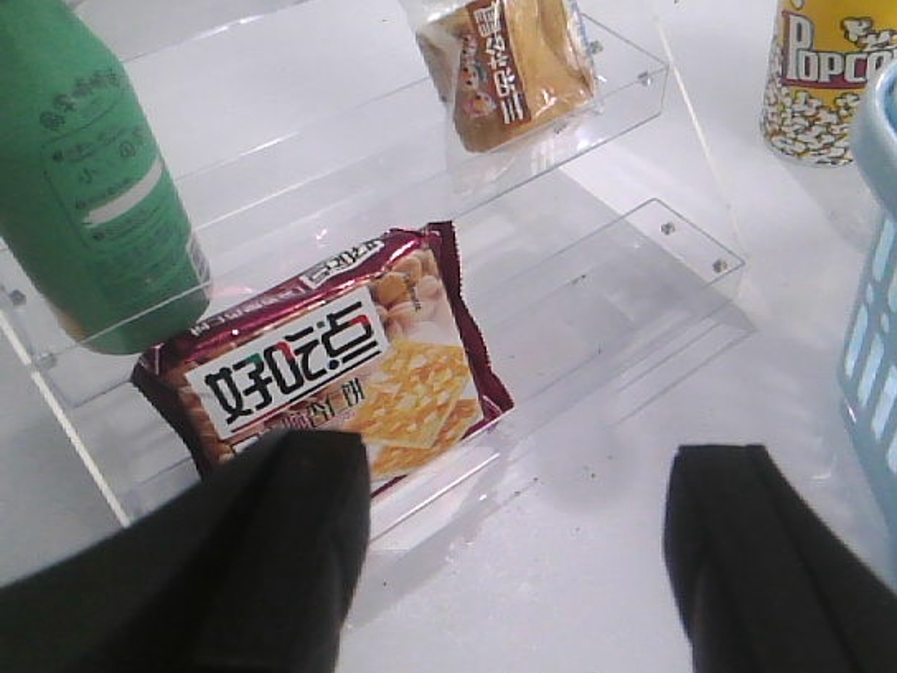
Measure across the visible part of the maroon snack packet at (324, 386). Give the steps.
Actual size ≈ 13.7 cm
Endpoints: (191, 452), (471, 315)
Apparent size = √((471 - 191)² + (452 - 315)²) = 312 px
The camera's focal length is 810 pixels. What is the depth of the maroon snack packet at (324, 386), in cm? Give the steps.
Distance = focal length · actual size / apparent size = 810 · 13.7 / 312 = 35.6 cm
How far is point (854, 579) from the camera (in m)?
0.083
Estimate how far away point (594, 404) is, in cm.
45.5
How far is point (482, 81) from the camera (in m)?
0.394
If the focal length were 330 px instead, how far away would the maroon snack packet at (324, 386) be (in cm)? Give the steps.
Distance = focal length · actual size / apparent size = 330 · 13.7 / 312 = 14.5 cm
